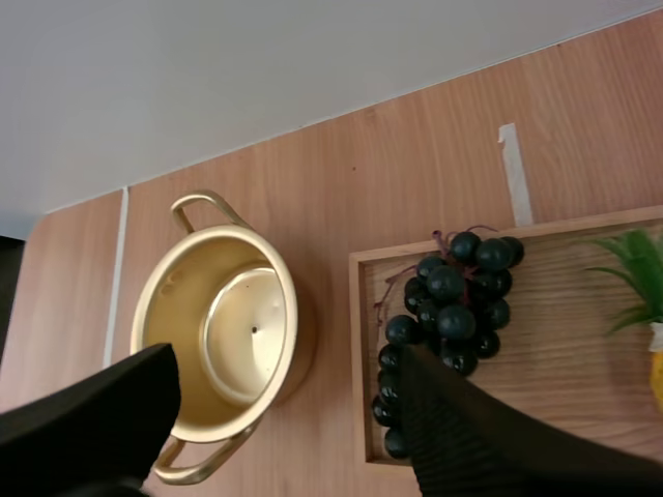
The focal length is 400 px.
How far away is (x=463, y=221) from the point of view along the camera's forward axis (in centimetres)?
31.4

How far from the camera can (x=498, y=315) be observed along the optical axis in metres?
0.243

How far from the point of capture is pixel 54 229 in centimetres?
57.9

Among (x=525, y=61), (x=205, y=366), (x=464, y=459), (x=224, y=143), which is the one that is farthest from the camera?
(x=224, y=143)

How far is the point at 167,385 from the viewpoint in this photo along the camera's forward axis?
108 millimetres

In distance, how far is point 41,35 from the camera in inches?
11.28

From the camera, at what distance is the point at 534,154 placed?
30.1 centimetres

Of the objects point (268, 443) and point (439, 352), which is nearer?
point (439, 352)

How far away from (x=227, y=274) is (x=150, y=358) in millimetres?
293

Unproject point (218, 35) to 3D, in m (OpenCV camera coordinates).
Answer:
(-0.086, -0.160, 0.294)

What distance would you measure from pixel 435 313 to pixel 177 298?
24.2cm

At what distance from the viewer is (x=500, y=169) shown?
1.016 ft

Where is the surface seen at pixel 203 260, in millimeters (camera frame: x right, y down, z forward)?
(-118, 7, 363)

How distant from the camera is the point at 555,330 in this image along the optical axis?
25.9 centimetres

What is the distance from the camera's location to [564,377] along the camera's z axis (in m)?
0.251

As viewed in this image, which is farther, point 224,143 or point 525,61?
point 224,143

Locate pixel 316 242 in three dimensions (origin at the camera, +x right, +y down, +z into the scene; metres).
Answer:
(-0.016, -0.009, 0.371)

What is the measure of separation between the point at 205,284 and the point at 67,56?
0.214 meters

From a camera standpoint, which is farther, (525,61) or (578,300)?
(525,61)

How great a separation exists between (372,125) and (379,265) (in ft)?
0.453

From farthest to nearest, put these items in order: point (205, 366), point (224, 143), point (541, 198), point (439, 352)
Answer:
point (224, 143)
point (205, 366)
point (541, 198)
point (439, 352)

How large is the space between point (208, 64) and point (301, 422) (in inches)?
11.95

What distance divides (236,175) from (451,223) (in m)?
0.241
